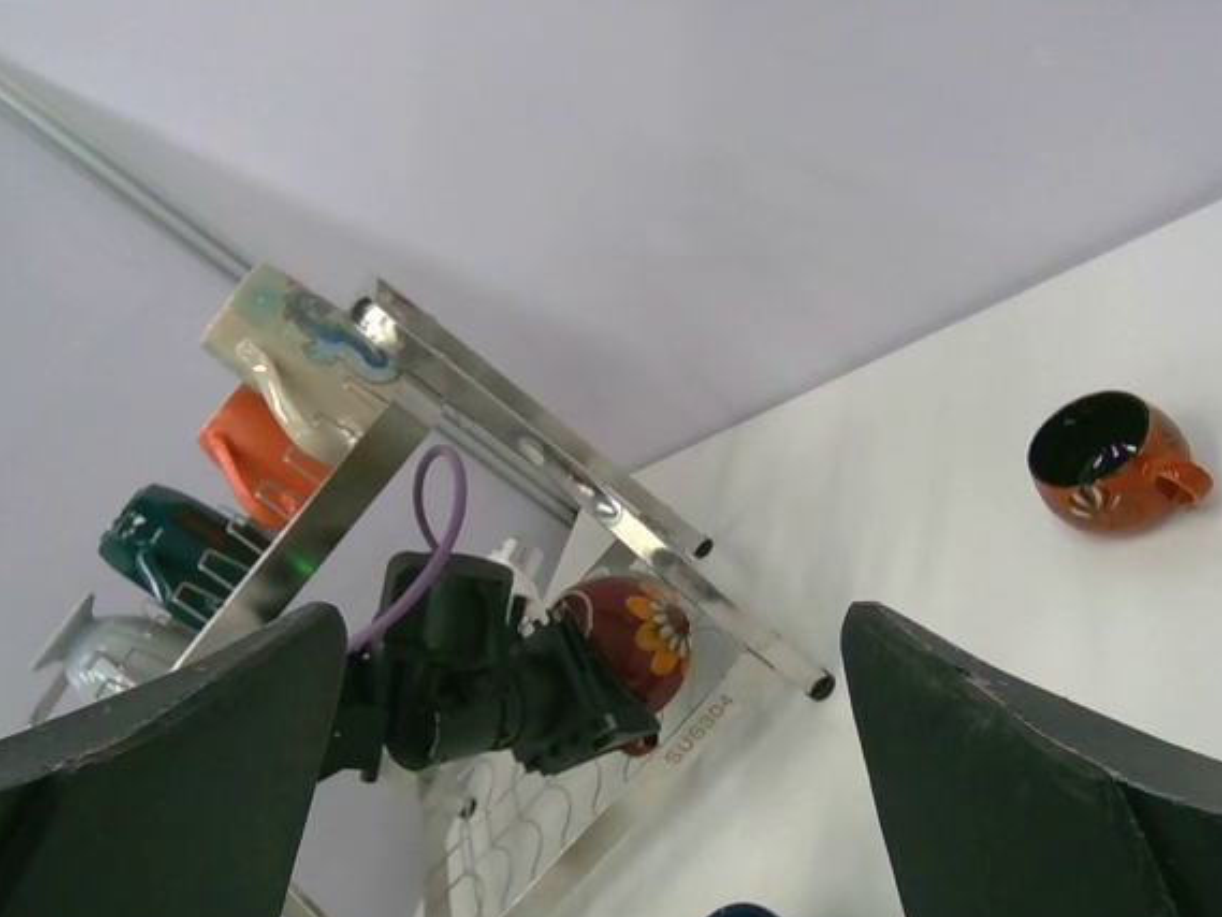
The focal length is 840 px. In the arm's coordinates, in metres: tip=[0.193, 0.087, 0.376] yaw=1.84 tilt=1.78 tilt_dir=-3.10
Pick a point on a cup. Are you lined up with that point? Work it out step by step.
Cup: pixel (1111, 495)
Where the gripper would land, going straight down: below the picture
Gap right in the picture ≈ 0.095 m
Gap up in the picture ≈ 0.286 m
Picture right, in the arm's axes = (cos(yaw), sin(yaw)) = (cos(1.84), sin(1.84)) = (-0.266, 0.964)
Picture up, in the arm's axes = (-sin(yaw), cos(yaw)) = (-0.964, -0.266)
Move = gap right × picture right + gap up × picture up = 0.095 × (-0.266, 0.964) + 0.286 × (-0.964, -0.266) = (-0.301, 0.016) m
New position = tip + move = (0.193, 0.087) + (-0.301, 0.016) = (-0.108, 0.103) m
Length of the move = √((-0.301)² + 0.016²) = 0.301 m
Lined up (within 0.02 m)? 0.301 ≥ 0.02, so no
